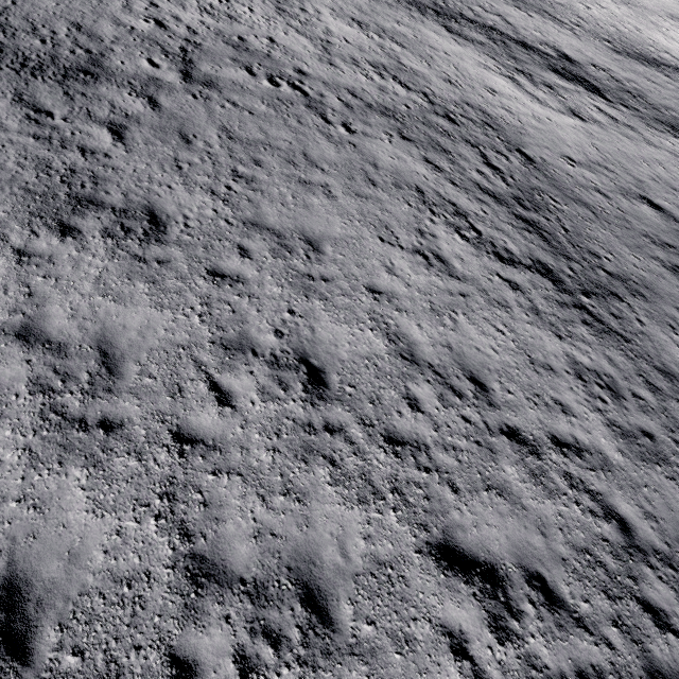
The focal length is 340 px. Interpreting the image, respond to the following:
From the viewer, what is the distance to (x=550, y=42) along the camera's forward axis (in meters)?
28.2

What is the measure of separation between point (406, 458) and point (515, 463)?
8.30 ft

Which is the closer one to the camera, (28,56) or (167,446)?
(167,446)

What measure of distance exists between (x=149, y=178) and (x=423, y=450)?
34.0 ft

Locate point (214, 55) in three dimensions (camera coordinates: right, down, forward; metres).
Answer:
(-5.31, -12.08, 14.45)

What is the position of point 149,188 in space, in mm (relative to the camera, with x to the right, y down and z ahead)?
(-5351, -4248, 9539)

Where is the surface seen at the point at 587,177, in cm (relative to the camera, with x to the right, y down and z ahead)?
(1174, -767, 1609)

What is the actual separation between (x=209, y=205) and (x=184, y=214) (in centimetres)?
80

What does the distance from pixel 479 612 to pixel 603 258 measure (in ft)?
42.0

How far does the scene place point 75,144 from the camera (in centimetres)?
982

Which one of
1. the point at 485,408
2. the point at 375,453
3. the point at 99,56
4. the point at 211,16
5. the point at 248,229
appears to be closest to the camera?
the point at 375,453

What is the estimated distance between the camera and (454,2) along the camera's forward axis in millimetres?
28328

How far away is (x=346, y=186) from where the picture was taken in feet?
38.1

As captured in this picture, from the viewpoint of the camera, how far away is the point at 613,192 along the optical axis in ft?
52.1

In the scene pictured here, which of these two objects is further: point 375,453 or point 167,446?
point 375,453

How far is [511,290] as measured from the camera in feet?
34.9

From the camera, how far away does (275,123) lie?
41.7ft

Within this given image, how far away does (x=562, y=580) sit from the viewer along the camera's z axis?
634 cm

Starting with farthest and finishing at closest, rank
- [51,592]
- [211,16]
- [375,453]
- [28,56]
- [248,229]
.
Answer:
[211,16], [28,56], [248,229], [375,453], [51,592]

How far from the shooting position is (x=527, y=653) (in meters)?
5.62

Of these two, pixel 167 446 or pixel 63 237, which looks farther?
pixel 63 237

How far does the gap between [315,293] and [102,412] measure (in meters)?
5.22

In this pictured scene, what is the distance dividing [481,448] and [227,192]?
975 cm
